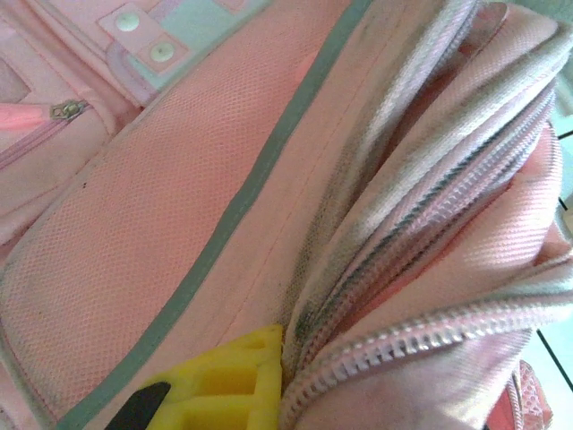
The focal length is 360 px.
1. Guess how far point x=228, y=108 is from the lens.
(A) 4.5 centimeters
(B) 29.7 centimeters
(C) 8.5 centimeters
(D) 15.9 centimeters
(D)
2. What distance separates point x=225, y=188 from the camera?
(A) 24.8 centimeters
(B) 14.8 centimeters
(B)
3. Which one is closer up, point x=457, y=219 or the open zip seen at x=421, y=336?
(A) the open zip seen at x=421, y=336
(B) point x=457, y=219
(A)
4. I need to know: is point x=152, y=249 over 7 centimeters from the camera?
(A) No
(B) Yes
(B)
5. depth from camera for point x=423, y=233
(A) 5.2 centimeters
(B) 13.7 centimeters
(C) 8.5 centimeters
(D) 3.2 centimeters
(C)
